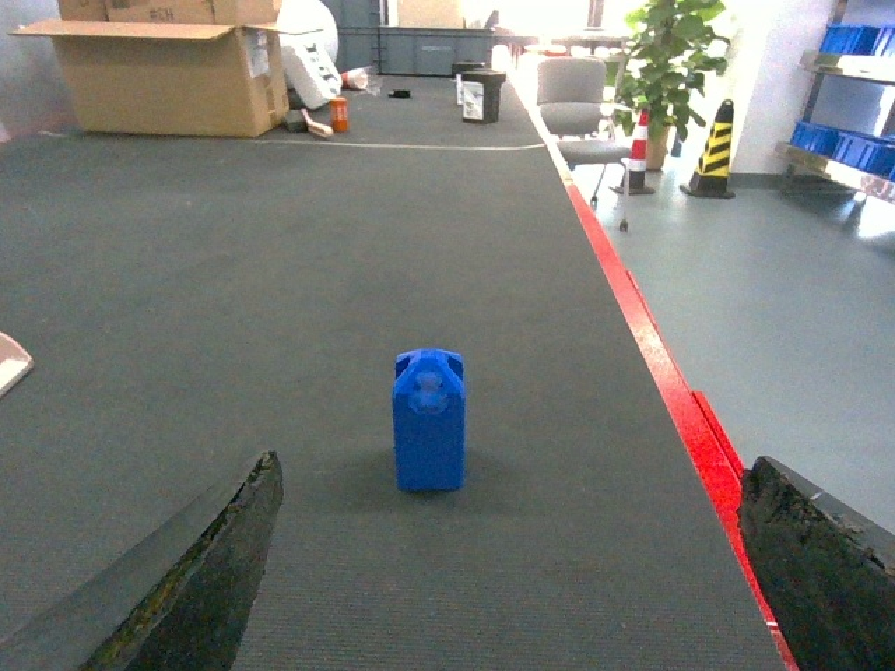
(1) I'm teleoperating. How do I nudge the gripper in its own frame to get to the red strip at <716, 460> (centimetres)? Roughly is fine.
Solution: 18 right, 21 down, 24 forward
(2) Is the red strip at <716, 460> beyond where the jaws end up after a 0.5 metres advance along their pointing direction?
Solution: No
